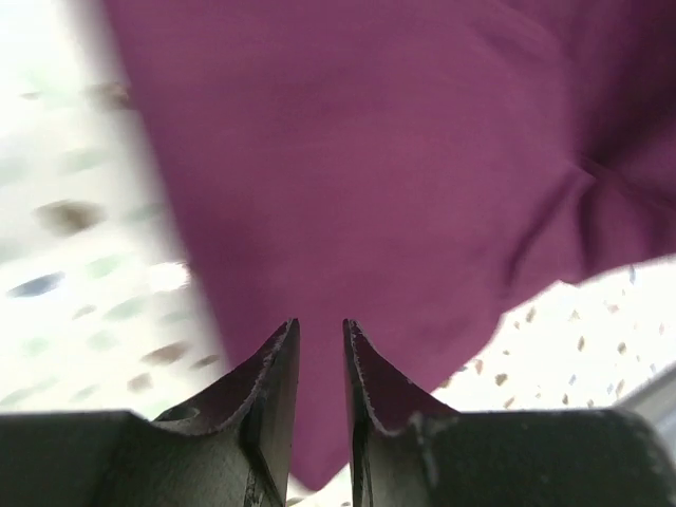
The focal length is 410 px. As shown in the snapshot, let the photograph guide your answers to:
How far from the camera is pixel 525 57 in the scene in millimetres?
270

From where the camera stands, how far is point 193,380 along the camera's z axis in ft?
0.797

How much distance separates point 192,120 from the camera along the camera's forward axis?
18.7 cm

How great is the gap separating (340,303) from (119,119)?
139 mm

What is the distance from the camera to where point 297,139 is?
0.196 meters

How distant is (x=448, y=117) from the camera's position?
234 mm

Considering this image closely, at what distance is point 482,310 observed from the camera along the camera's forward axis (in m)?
0.277

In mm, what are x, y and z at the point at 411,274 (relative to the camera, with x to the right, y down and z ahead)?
(39, 10, 244)

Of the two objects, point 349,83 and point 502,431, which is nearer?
point 502,431

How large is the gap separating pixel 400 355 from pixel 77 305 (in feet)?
0.580

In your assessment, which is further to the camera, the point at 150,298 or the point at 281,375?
the point at 150,298

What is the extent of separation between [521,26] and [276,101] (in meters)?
0.180

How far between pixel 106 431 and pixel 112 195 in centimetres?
19.0

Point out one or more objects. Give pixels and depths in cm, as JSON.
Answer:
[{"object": "cloth", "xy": [370, 158], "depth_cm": 21.4}]

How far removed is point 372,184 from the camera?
21.6 centimetres

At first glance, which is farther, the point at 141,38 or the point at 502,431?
the point at 141,38

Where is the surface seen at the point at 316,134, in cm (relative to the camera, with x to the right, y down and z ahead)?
(-1.4, -5.9, 19.9)

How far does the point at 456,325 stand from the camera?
0.269m
